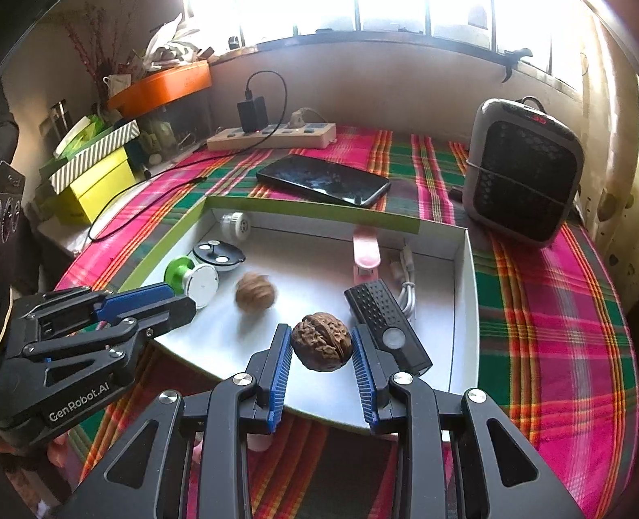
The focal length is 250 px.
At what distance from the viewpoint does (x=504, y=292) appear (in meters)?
0.166

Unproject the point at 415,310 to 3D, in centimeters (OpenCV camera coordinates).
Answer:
(6.7, 3.5, 16.2)

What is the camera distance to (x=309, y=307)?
0.568 ft

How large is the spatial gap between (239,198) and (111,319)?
153 millimetres

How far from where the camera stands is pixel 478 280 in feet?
0.583

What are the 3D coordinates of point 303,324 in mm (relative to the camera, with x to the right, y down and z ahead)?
(-8, 31, 115)

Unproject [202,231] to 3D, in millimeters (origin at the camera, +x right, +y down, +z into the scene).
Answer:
(-121, -30, 238)

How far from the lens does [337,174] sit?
0.958ft

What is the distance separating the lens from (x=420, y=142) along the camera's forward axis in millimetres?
403

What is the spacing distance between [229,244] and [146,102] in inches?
18.54

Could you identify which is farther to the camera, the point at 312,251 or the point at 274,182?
the point at 274,182

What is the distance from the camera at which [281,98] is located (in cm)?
48.8

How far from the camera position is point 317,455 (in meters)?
0.105

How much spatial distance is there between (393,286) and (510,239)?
0.156m

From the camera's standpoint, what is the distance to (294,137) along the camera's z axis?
1.262ft

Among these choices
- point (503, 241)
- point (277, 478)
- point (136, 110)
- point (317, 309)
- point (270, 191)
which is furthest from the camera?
point (136, 110)

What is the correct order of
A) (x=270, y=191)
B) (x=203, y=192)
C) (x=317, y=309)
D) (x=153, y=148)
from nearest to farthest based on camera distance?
(x=317, y=309) < (x=270, y=191) < (x=203, y=192) < (x=153, y=148)

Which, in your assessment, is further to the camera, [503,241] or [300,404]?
[503,241]

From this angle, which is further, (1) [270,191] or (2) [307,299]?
(1) [270,191]

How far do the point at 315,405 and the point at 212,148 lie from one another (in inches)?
19.71

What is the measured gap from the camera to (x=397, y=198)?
0.264 metres

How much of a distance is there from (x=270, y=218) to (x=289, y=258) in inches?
1.76

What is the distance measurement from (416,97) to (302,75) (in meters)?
0.244
